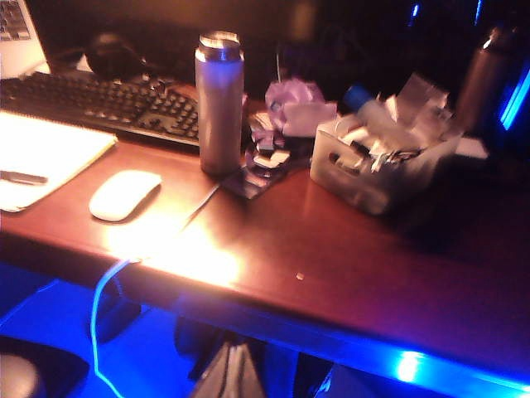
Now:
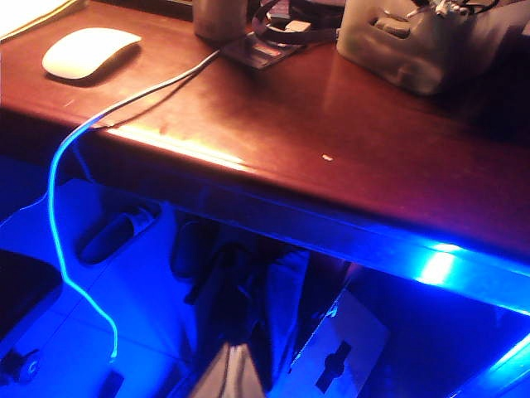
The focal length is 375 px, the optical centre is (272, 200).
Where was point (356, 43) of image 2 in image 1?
[323, 175]
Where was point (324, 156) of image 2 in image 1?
[297, 276]
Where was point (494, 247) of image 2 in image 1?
[418, 347]
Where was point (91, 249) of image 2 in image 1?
[102, 330]
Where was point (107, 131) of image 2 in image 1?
[140, 264]
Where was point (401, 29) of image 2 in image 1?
[354, 168]
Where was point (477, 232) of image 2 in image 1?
[406, 335]
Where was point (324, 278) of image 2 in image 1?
hidden
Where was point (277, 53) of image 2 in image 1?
[264, 183]
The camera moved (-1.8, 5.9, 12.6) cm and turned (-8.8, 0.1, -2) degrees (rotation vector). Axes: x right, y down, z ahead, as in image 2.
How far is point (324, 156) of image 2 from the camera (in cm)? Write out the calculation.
Match in image 1: (297, 276)
Lens distortion: small
With the camera's turn undone = (297, 276) rotated by (8.8, -0.1, 2) degrees = (294, 218)
Disparity in y = 218 - 156 = 62 px
Pixels from centre = 218 - 200 = 18 px
Depth = (focal length * move down - pixels from centre * move ahead) / disparity = (375 * 5.9 - 18 * 12.6) / 62 = (2212.5 - 226.8) / 62 = 1985.7 / 62 = 32.0 cm
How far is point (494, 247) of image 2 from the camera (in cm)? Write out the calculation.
Match in image 1: (418, 347)
Lens distortion: small
With the camera's turn undone = (418, 347) rotated by (8.8, -0.1, 2) degrees = (406, 288)
Disparity in x = 406 - 494 = -88 px
Pixels from centre = 406 - 272 = 134 px
Depth = (focal length * move right - pixels from centre * move ahead) / disparity = (375 * (-1.8) - 134 * 12.6) / (-88) = (-675 - 1688.4) / (-88) = -2363.4 / (-88) = 26.9 cm
